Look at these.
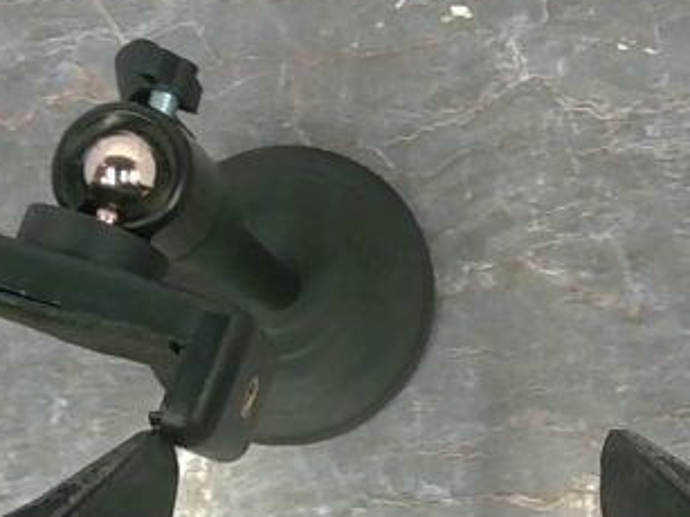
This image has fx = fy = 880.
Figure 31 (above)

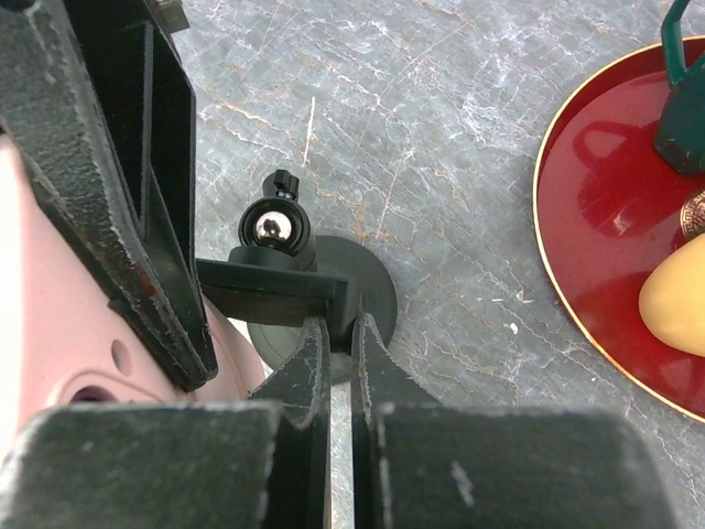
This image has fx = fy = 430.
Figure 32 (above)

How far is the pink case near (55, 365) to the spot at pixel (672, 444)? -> 35.8cm
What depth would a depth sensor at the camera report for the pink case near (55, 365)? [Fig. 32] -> 5.8cm
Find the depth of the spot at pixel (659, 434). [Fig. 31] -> 31.1cm
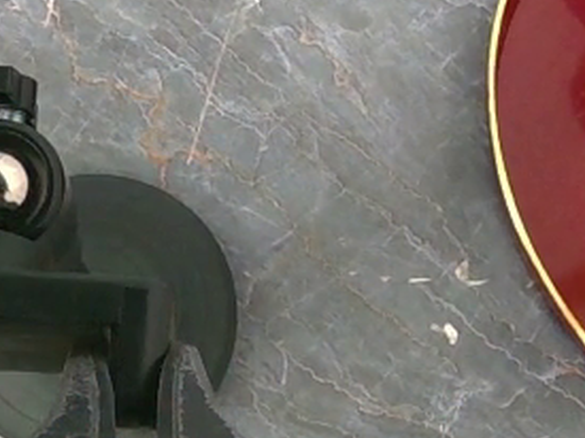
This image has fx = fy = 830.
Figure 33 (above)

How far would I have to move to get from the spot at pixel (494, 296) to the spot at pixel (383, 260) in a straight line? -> 4.4cm
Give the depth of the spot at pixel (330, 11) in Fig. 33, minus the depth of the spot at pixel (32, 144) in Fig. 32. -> 30.3cm
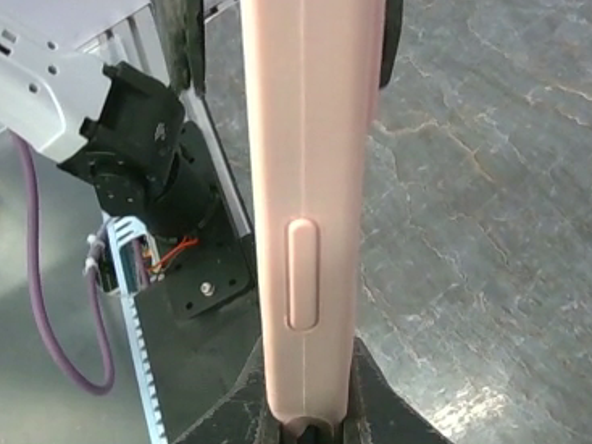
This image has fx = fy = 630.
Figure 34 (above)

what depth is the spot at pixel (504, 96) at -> 49.5cm
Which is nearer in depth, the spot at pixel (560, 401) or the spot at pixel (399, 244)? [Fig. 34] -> The spot at pixel (560, 401)
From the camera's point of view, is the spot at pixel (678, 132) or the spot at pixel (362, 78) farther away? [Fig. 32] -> The spot at pixel (362, 78)
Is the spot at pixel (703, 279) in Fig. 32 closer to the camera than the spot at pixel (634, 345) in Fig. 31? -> Yes
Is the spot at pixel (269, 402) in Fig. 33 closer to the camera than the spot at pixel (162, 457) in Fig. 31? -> No
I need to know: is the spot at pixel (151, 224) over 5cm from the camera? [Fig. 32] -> Yes
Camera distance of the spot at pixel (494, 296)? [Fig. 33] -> 33.9cm
